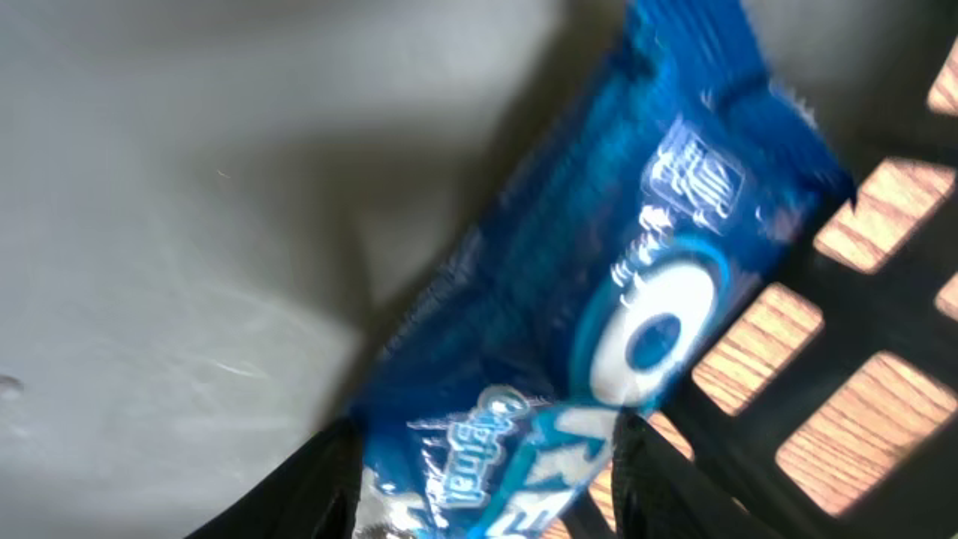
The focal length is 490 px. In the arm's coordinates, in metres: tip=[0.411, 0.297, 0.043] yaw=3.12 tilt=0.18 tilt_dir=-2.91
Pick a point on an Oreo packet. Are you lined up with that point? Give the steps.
Oreo packet: pixel (633, 237)
Spot straight below the gripper: (476, 441)
Gap right in the picture ≈ 0.030 m
Gap up in the picture ≈ 0.040 m
Picture right, in the arm's axes = (cos(yaw), sin(yaw)) = (cos(3.12), sin(3.12)) = (-1.000, 0.022)
Picture up, in the arm's axes = (-sin(yaw), cos(yaw)) = (-0.022, -1.000)
Move = gap right * picture right + gap up * picture up = 0.030 * (-1.000, 0.022) + 0.040 * (-0.022, -1.000) = (-0.031, -0.039) m
New position = tip + move = (0.411, 0.297) + (-0.031, -0.039) = (0.380, 0.258) m
Length of the move = sqrt((-0.031)^2 + (-0.039)^2) = 0.050 m
Lined up (within 0.02 m)? 0.050 >= 0.02, so no
